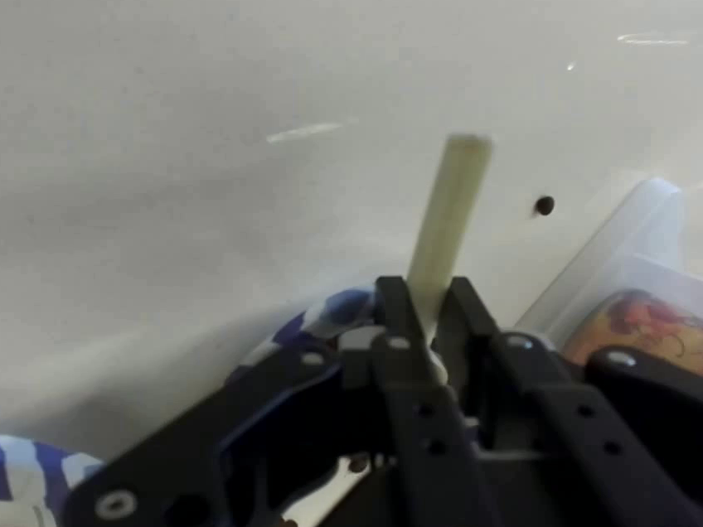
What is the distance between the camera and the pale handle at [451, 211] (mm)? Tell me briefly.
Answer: The z-distance from the camera to the pale handle at [451, 211] is 155 mm.
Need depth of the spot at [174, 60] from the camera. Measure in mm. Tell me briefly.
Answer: The spot at [174, 60] lies at roughly 136 mm from the camera.
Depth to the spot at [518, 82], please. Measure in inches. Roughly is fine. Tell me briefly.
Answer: The spot at [518, 82] sits 8 in from the camera.
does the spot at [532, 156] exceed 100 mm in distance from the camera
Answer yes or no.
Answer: yes
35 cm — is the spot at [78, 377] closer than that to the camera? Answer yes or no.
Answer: yes
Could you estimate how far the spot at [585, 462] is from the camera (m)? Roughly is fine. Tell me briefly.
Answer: Measured from the camera, the spot at [585, 462] is 0.09 m away.
